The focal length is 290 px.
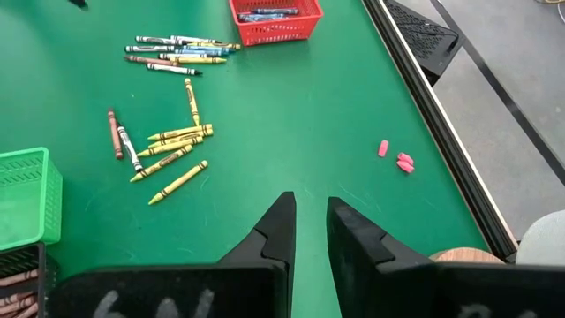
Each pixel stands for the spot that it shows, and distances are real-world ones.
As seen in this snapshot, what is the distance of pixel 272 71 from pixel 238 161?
0.181 m

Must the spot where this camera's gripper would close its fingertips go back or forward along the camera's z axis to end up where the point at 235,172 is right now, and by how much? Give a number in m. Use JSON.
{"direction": "forward", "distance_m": 0.295}

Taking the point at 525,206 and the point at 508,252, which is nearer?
the point at 508,252

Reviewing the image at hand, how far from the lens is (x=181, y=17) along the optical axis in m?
0.537

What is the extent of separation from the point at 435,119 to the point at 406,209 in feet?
0.543

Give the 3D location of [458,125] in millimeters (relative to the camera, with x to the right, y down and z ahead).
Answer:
(973, -162, 1617)

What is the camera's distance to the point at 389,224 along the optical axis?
1.280 ft

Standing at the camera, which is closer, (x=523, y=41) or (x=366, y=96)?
(x=366, y=96)

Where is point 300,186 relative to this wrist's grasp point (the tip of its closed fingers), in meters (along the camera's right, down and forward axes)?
(0.008, 0.027, 0.295)

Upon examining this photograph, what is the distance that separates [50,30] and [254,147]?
41.8cm

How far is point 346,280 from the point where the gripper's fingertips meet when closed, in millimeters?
35

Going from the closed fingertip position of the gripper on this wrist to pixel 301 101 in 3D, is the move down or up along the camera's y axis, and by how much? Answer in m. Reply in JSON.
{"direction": "up", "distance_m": 0.106}

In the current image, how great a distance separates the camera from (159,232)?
0.356 meters

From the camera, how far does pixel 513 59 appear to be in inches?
75.90

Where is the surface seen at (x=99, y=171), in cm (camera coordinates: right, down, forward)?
(-25.5, 2.4, 38.4)

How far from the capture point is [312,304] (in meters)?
0.337

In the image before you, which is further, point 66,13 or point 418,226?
point 66,13

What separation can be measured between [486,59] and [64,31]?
89.31 inches

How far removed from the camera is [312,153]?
0.431m

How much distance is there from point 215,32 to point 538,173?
1.797 metres

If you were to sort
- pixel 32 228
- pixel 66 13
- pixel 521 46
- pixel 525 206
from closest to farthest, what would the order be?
1. pixel 32 228
2. pixel 66 13
3. pixel 525 206
4. pixel 521 46

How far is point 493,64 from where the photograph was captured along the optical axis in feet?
6.183

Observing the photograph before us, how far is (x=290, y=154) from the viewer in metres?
0.426

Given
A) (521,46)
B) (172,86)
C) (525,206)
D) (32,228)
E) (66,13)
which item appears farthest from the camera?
(521,46)

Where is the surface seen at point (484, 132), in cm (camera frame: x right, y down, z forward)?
(111.7, -12.6, 161.2)

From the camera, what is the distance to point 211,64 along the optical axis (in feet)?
1.606

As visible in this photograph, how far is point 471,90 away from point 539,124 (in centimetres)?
42.2
